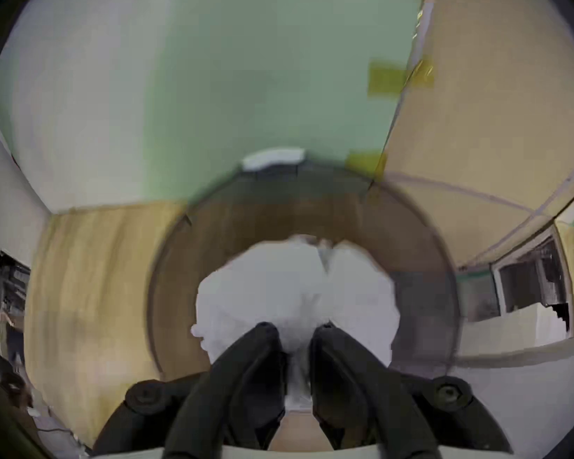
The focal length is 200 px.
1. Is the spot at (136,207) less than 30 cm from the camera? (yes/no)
No
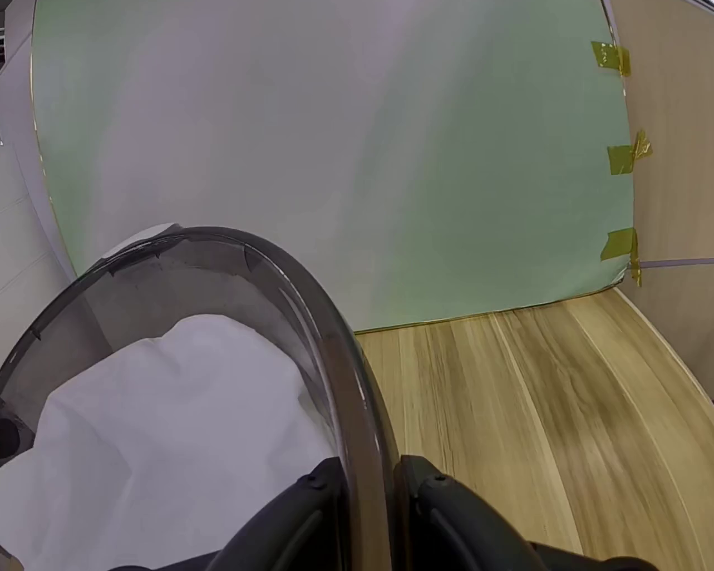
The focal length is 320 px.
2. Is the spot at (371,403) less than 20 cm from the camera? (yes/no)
Yes
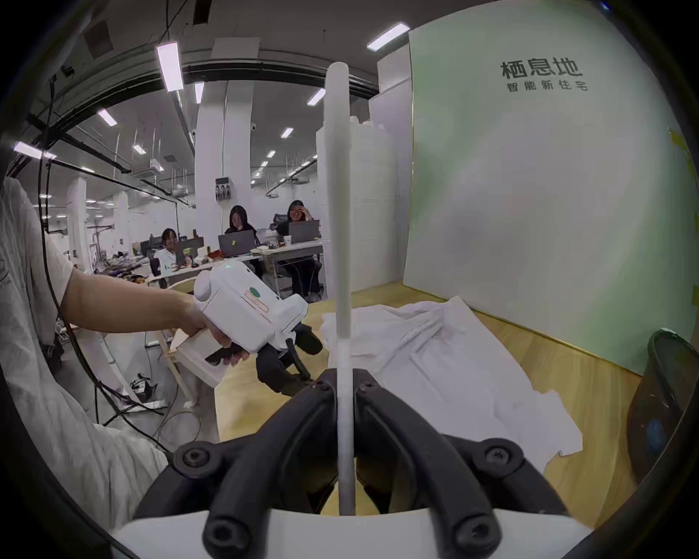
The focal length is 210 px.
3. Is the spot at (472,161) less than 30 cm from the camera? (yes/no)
No
